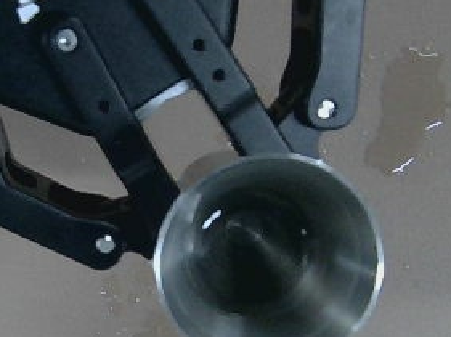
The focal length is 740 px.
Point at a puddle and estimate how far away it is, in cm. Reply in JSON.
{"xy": [413, 95], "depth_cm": 35.8}
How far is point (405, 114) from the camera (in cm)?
35.9
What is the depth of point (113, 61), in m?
0.19
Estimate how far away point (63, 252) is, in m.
0.20
